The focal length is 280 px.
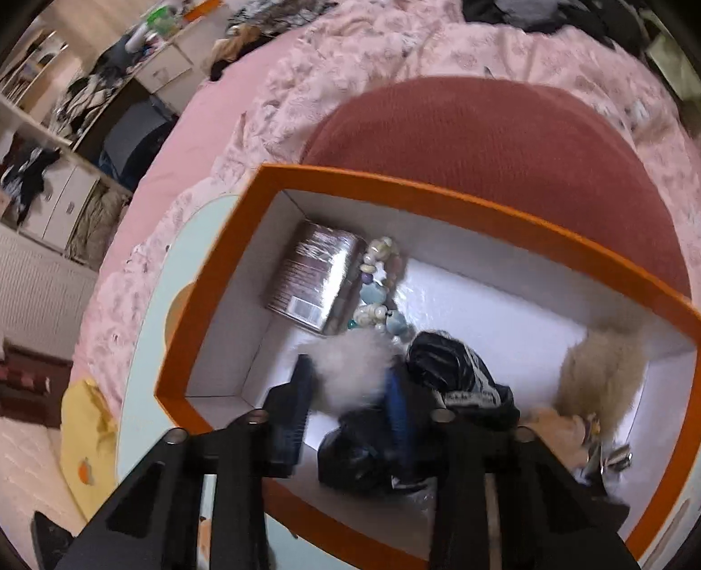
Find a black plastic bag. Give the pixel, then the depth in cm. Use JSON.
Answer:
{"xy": [457, 375], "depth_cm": 11.3}

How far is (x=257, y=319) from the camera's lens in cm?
15.9

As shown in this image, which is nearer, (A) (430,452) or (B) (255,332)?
(A) (430,452)

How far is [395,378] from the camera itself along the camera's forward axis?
0.103 m

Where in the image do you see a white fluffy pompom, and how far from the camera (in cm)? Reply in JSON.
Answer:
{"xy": [344, 352], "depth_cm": 12.0}

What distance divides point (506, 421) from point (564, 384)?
39 millimetres

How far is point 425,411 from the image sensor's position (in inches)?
3.29

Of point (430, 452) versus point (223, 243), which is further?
point (223, 243)

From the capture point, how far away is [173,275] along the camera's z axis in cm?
22.7

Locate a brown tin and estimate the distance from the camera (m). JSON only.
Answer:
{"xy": [312, 280], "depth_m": 0.148}

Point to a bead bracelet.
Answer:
(380, 285)

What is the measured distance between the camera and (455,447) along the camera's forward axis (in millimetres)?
65

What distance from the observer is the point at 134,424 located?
19.3cm

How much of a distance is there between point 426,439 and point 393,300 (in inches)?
2.97

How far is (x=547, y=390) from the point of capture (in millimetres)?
104

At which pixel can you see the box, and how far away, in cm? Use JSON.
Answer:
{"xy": [213, 298], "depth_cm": 13.1}

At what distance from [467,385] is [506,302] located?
0.047 m

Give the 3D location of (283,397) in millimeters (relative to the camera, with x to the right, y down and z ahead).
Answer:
(-24, 40, 91)

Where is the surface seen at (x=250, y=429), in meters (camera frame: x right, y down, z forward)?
(-0.031, 0.044, 0.074)

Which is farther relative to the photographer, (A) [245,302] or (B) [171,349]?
(A) [245,302]

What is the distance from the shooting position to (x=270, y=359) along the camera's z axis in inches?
6.36

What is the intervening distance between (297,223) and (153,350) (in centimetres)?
18.7

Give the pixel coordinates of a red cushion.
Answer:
(506, 140)
